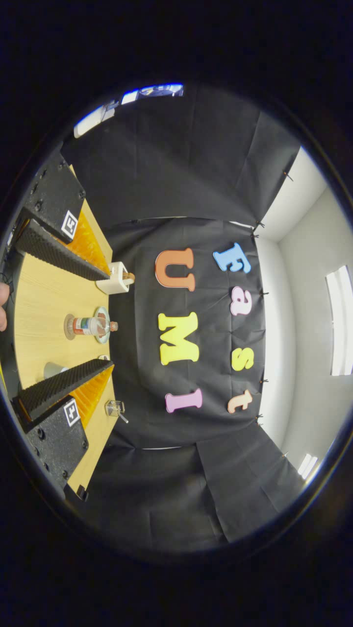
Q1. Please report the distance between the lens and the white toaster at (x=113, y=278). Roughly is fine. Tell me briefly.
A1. Approximately 72 cm.

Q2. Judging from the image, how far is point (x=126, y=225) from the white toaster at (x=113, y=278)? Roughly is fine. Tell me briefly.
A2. Around 60 cm.

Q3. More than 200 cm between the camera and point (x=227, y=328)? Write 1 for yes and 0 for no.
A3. 0

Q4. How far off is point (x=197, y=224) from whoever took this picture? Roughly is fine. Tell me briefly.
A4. Close to 106 cm.

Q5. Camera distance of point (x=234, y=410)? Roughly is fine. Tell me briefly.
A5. Depth: 108 cm.

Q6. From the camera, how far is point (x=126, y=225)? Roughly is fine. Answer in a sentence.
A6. Its depth is about 101 cm.

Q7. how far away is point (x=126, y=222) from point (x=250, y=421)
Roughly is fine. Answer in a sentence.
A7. That's roughly 213 cm.

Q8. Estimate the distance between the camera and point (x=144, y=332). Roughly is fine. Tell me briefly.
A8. Looks like 103 cm.

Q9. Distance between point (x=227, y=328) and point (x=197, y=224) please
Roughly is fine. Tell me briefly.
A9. About 85 cm apart.

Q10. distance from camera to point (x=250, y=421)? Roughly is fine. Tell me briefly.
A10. Looks like 108 cm.

